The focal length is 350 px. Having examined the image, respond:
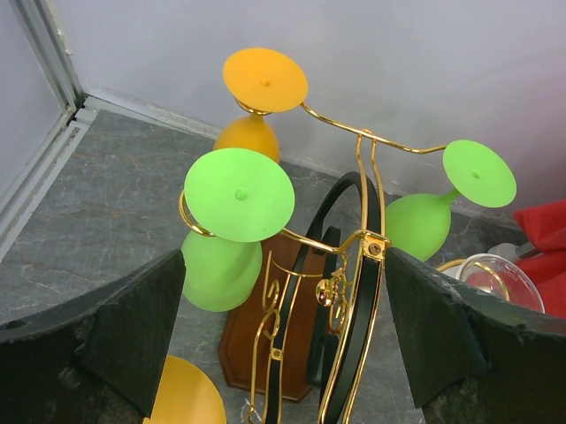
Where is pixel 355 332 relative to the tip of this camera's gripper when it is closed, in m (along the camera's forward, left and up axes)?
(0.051, -0.042, -0.051)

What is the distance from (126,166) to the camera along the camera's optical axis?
53.4 cm

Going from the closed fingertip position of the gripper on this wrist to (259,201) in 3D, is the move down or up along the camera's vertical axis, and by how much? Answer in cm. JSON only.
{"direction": "up", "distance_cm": 2.6}

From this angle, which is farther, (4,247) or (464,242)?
(464,242)

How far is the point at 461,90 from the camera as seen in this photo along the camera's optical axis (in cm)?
42.5

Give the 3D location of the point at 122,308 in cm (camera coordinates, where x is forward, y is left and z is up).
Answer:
(9.3, 4.5, -2.6)

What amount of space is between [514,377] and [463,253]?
1.928ft

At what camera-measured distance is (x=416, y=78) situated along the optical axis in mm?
424

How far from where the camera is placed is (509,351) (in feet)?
0.215

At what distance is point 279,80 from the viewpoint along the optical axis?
0.307 meters

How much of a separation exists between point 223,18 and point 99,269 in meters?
0.360

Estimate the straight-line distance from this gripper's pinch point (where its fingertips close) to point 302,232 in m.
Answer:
0.395

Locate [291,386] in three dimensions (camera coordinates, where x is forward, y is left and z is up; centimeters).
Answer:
(42.5, -0.4, -21.7)

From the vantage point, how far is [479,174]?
320 mm

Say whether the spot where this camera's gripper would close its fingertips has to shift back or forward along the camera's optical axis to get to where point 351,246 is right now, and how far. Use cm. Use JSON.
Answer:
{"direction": "forward", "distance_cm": 8.4}

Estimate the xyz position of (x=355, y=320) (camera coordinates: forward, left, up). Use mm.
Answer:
(202, -39, -64)

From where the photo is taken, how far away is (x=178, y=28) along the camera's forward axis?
1.465ft

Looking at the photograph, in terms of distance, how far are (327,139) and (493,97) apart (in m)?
0.230

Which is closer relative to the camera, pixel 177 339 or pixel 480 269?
pixel 480 269

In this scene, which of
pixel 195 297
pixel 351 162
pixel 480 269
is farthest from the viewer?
pixel 351 162

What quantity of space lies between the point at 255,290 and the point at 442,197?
267 mm

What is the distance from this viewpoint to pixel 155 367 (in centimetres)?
11.5

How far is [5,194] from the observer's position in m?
0.495

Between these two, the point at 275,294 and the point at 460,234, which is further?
the point at 460,234

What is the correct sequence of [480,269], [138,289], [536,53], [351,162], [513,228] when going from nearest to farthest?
[138,289] < [480,269] < [536,53] < [351,162] < [513,228]

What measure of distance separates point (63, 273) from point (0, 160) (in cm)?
19.9

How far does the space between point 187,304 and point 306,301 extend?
16.0 centimetres
